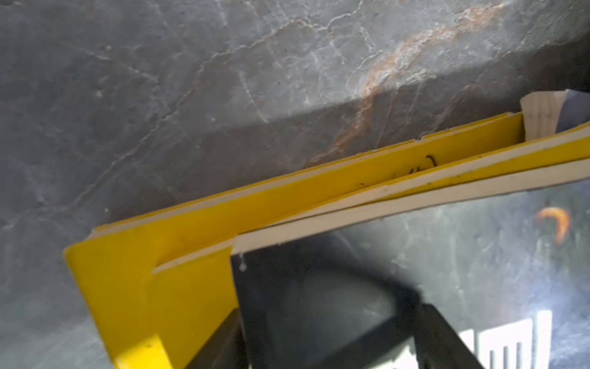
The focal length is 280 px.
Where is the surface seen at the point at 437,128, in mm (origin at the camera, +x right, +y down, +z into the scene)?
(76, -28, 137)

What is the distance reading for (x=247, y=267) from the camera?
0.084 metres

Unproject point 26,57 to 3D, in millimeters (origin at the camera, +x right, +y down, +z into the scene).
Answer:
(-87, -39, 100)

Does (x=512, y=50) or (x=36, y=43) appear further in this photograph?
(x=512, y=50)

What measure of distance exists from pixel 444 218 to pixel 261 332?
0.064 metres

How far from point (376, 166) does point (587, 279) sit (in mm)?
90

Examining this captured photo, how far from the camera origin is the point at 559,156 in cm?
10.0

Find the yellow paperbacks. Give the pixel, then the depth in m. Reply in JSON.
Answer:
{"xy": [166, 298], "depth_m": 0.103}

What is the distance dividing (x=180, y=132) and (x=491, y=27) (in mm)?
159

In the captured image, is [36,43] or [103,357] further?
[103,357]

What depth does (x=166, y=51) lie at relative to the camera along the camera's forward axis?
10.6 centimetres

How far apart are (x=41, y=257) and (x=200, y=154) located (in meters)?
0.065

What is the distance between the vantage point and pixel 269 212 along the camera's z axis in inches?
4.27

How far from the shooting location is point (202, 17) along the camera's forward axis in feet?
0.348

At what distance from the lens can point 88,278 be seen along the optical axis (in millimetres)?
100

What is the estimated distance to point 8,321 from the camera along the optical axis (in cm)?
11.8

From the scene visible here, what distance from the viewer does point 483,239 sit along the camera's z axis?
0.287 ft
